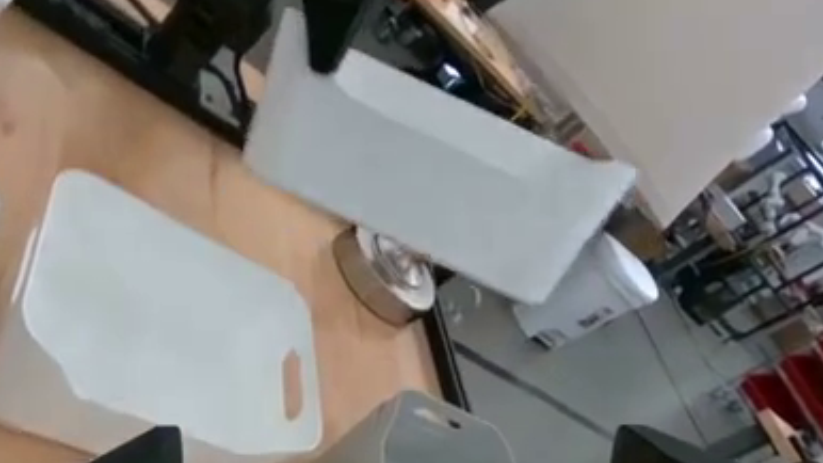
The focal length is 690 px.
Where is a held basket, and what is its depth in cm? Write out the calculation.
Position in the image: (436, 150)
Edges: (265, 90), (586, 240)
Size in pixels = sqrt((586 - 265)^2 + (240 - 90)^2) = 354 px
Physical size: about 17.6 cm
Distance = focal length * physical size / size in pixels = 690 * 17.6 / 354 = 34.3 cm
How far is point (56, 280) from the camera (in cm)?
44.5
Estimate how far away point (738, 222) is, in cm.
348.5
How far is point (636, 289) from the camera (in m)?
3.127
